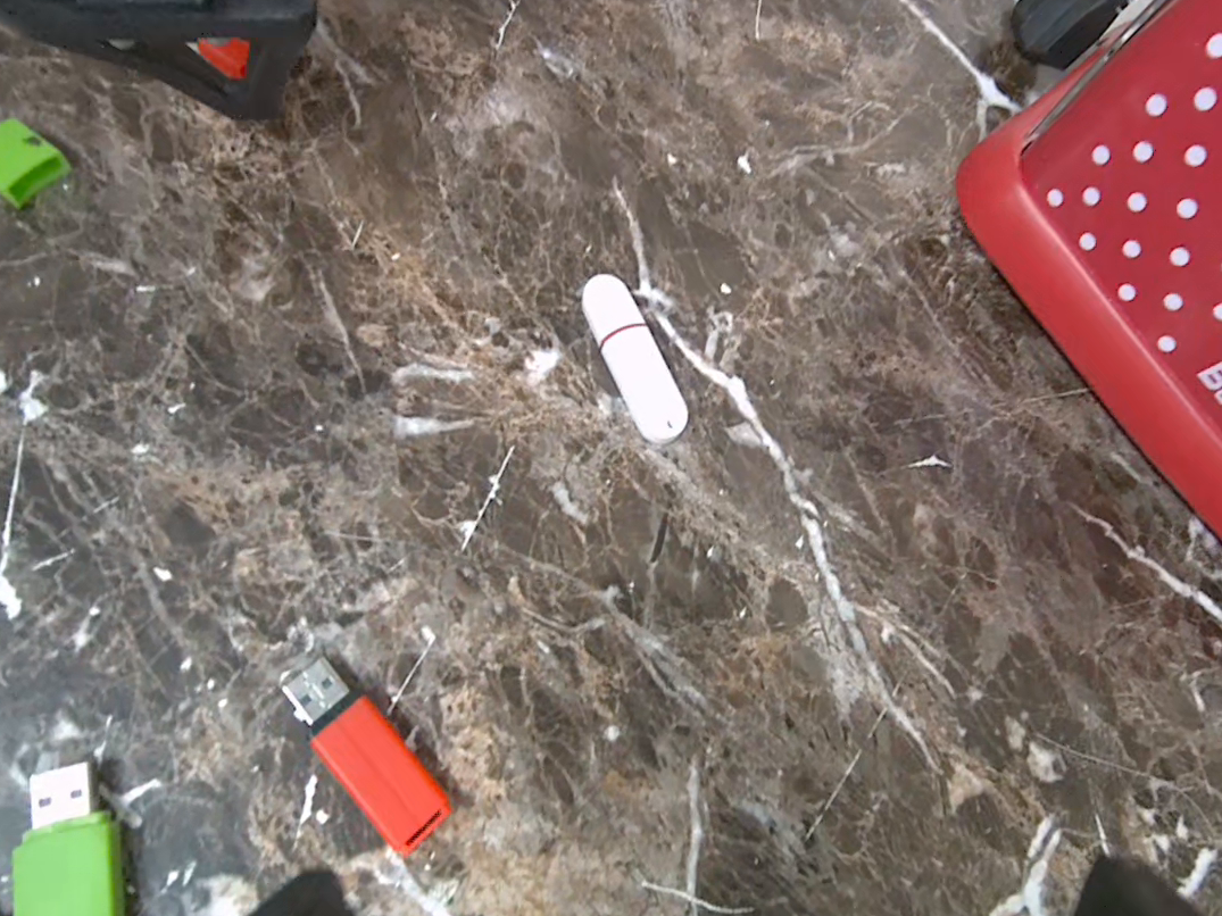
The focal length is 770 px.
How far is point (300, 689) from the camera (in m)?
0.205
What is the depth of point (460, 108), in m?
0.279
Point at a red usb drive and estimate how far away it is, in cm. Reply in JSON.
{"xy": [362, 750], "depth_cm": 20.3}
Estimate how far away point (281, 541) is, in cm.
21.9
